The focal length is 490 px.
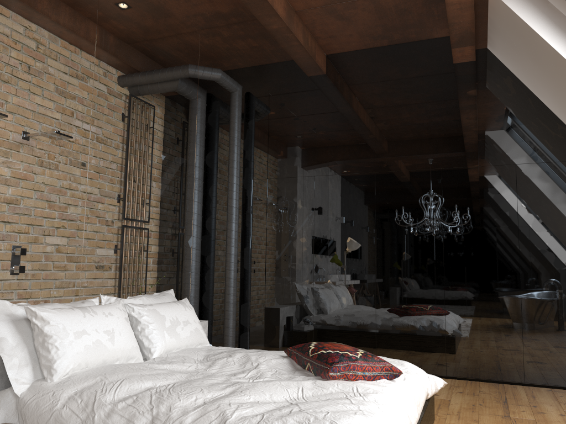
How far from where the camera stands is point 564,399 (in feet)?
12.7

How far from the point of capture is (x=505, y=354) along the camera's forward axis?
14.6 ft

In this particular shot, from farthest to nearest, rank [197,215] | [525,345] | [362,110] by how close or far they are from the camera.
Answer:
[197,215] > [362,110] > [525,345]

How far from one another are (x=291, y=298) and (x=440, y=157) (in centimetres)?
213

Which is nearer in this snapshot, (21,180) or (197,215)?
(21,180)

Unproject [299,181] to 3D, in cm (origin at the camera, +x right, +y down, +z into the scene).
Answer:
(18, -34, 539)

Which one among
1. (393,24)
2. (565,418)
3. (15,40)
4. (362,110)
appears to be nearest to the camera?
(15,40)

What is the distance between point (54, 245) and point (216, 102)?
3.17 m

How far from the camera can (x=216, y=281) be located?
5.63m

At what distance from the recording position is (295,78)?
5554mm

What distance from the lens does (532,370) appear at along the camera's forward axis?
14.3ft

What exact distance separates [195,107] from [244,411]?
348 centimetres

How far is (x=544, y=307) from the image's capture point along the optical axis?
14.3ft

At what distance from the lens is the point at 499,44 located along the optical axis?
14.6ft

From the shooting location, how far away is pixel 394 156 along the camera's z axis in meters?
5.03

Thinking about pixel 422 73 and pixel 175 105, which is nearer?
pixel 175 105

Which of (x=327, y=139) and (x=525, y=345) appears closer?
(x=525, y=345)

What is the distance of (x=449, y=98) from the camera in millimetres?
4891

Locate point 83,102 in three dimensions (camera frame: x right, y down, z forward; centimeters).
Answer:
(-143, -78, 351)

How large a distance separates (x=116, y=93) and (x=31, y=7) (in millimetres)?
856

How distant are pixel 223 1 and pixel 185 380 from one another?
3.30 meters

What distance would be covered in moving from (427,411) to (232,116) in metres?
3.74

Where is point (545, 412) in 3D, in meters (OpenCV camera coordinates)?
(1.88, 1.43, 3.51)
